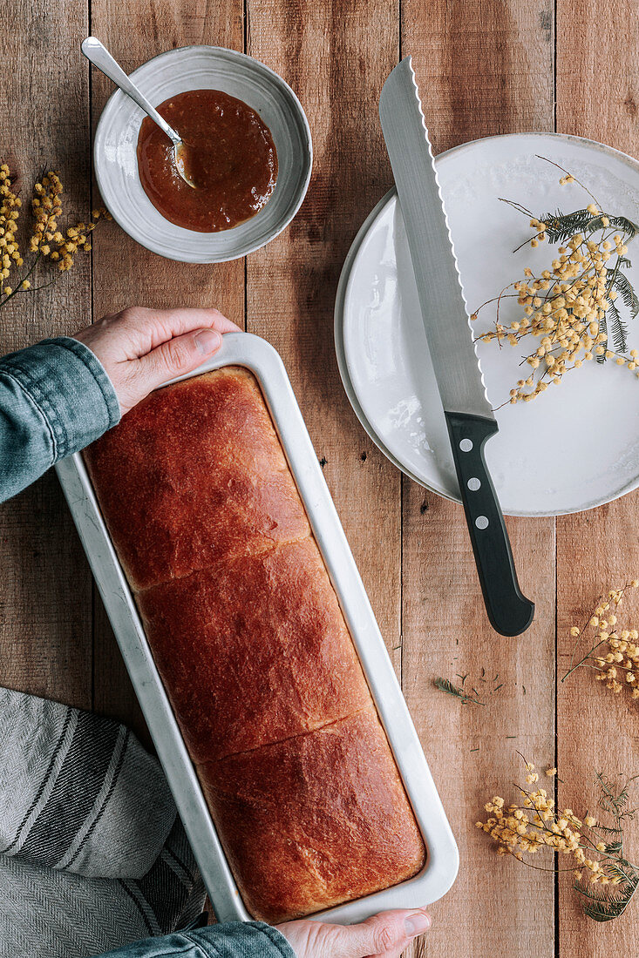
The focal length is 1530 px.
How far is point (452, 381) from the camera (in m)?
0.853
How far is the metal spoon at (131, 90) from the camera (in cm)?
84.4
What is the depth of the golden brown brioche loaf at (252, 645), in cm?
82.2
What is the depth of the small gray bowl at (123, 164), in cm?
86.6
